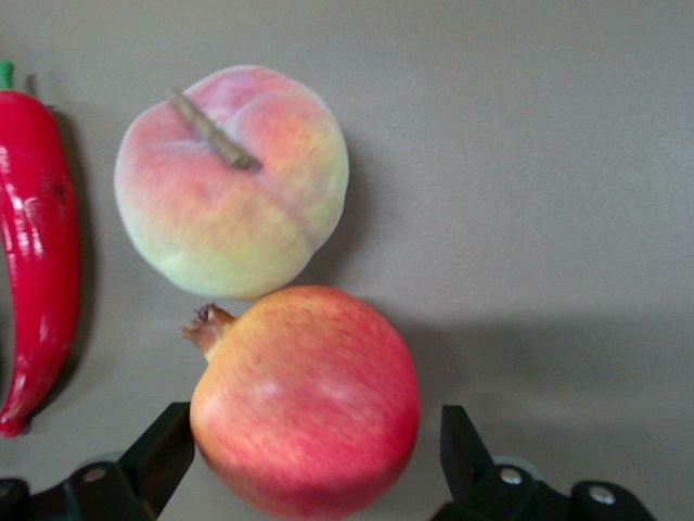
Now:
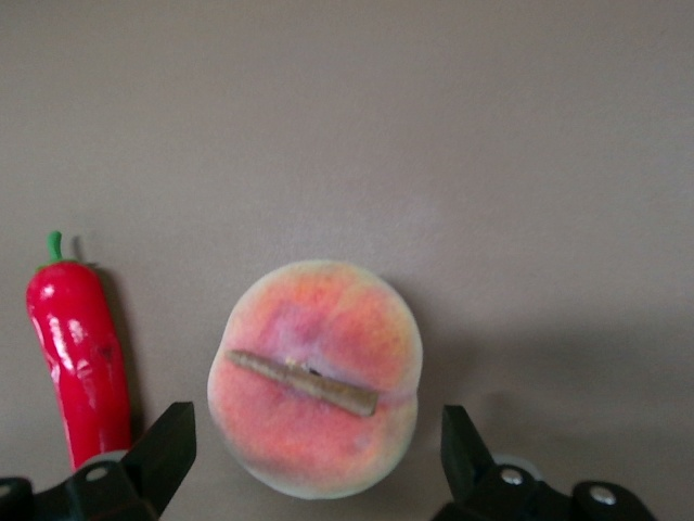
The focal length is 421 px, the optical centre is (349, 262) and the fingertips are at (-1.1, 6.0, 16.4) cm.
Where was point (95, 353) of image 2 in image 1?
[47, 189]
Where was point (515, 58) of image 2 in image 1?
out of view
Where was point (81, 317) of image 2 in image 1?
[32, 151]
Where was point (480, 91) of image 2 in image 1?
out of view
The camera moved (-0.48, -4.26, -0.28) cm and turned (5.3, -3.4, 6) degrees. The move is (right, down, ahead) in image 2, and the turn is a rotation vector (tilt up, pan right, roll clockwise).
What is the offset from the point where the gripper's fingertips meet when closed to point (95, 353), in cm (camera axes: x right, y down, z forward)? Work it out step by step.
In image 1: (47, 189)
Lens distortion: small
Without the rotation = (47, 189) rotated by (-5.3, 3.4, -6) degrees = (82, 260)
Parallax in y = 260 - 353 = -93 px
Pixels from centre = 260 - 262 = -2 px
Depth = (focal length * move down - pixels from centre * move ahead) / parallax = (421 * (-4.26) - (-2) * (-0.28)) / (-93) = (-1793.46 - 0.56) / (-93) = -1794.02 / (-93) = 19.3 cm
Right of the camera = (x - centre x) * depth / focal length = (95 - 349) * 19.3 / 421 = -11.6 cm
Down from the camera = (y - centre y) * depth / focal length = (353 - 262) * 19.3 / 421 = 4.2 cm
From the fingertips = (right, down, depth) - fingertips = (-11.6, 4.2, 19.3) - (-1.1, 6.0, 16.4) = (-10.5, -1.8, 2.9) cm
Between the fingers? no
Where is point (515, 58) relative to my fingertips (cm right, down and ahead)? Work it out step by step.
In image 1: out of view, so can't triangulate
Estimated depth: about 19.0 cm
Right of the camera = (x - centre x) * depth / focal length = (515 - 349) * 19.0 / 421 = 7.5 cm
Down from the camera = (y - centre y) * depth / focal length = (58 - 262) * 19.0 / 421 = -9.2 cm
From the fingertips = (right, down, depth) - fingertips = (7.5, -9.2, 19.0) - (-1.1, 6.0, 16.4) = (8.6, -15.2, 2.6) cm
Between the fingers? no
